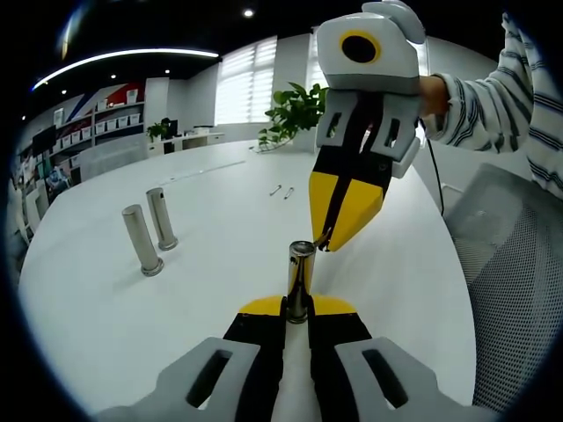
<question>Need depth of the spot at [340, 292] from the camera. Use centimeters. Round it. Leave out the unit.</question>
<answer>14</answer>
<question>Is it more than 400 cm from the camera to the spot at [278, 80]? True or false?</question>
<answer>False</answer>
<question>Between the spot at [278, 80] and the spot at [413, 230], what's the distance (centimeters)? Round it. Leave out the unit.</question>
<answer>316</answer>
